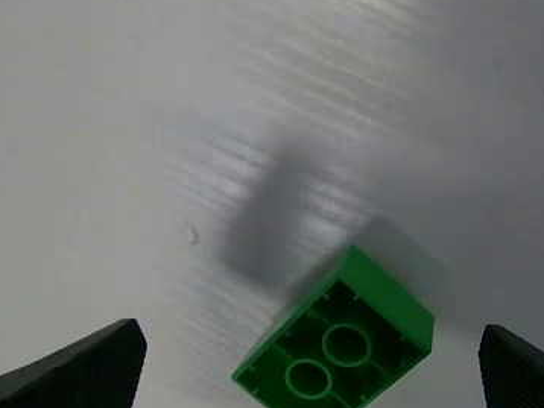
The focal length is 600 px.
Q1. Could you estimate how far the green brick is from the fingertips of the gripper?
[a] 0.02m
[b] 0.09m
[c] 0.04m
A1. a

